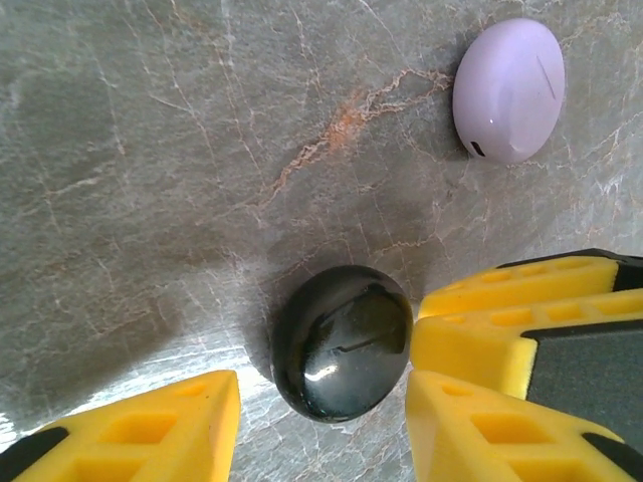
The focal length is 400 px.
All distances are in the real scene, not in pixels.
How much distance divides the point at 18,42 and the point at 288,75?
59 millimetres

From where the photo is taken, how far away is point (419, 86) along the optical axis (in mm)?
133

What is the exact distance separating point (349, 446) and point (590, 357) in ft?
0.323

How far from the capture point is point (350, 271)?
0.118 m

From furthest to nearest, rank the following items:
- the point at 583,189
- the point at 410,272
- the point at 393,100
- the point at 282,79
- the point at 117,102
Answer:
1. the point at 583,189
2. the point at 410,272
3. the point at 393,100
4. the point at 282,79
5. the point at 117,102

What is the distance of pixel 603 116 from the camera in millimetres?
213

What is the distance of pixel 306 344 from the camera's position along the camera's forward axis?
10.6 centimetres

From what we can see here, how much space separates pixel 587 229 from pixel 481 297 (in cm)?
14.6

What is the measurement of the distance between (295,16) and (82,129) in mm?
60

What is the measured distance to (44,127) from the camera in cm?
7.9

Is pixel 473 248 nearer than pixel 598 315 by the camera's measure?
No

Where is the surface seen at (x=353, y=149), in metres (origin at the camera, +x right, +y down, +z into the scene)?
(0.011, -0.029, 0.123)

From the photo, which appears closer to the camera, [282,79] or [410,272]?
[282,79]

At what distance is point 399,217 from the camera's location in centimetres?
14.1

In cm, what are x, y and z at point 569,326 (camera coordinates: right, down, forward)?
(5.9, 2.0, 9.2)

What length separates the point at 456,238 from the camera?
0.533 feet

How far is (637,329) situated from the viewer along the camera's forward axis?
0.270 feet

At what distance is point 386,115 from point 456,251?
68 millimetres

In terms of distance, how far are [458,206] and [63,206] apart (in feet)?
0.440

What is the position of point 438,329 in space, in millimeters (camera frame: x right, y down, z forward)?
(35, 25, 112)

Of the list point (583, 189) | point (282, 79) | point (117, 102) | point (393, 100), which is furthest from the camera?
point (583, 189)

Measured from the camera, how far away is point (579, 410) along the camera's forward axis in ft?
0.288

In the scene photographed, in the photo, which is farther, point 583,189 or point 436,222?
point 583,189
